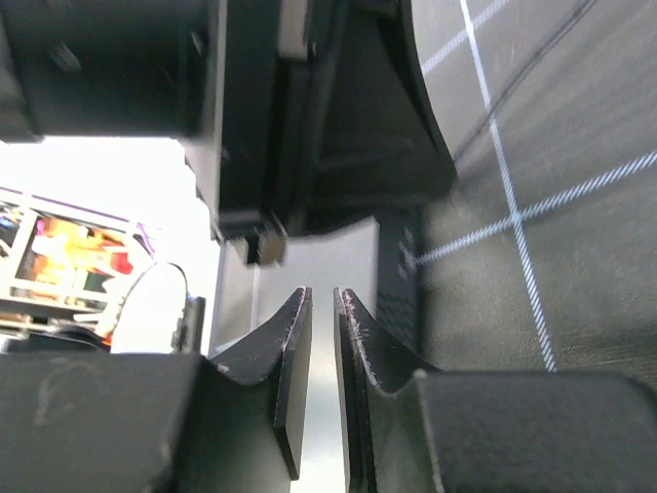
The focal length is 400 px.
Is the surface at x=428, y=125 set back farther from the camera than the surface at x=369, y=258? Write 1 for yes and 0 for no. 0
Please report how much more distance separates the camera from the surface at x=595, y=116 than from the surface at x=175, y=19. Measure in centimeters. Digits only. 5.9
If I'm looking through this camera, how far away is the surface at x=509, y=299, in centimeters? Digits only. 13.8
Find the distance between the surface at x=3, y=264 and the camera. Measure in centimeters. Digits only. 225.3
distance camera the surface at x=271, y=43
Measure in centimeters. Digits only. 7.0
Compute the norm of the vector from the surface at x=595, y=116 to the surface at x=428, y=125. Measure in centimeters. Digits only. 5.5
